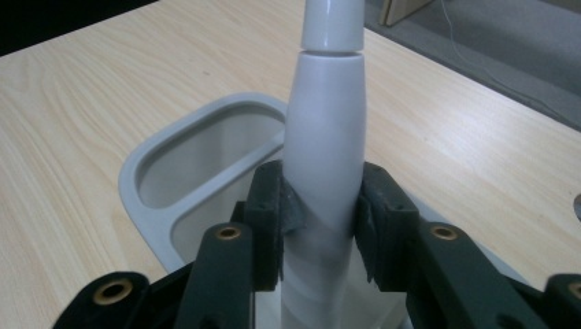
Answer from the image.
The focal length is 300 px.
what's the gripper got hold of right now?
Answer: a smooth, pale, rounded handle-like object
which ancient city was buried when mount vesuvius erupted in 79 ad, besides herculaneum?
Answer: pompeii
Check the photo: how much farther is pixel (518, 41) than pixel (296, 150)? (in centimetres) Roughly is fine. Don't use digits.
Answer: one hundred forty-seven centimetres
Which one is closer to the lens, pixel (526, 193) or the white electric toothbrush at pixel (325, 144), in this image?
Answer: the white electric toothbrush at pixel (325, 144)
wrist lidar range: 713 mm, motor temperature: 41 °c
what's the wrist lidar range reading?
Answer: the wrist lidar range is reading 713 mm.
Give me the depth of pixel (125, 232). (in centimetres) Roughly is fine. Don't use digits.
Answer: twenty-one centimetres
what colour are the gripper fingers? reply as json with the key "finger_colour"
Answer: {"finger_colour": "black"}
Check which of pixel (520, 54) and pixel (211, 266) is farther from the camera.
Answer: pixel (520, 54)
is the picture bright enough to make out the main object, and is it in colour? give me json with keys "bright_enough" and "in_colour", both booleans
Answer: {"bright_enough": true, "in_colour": true}
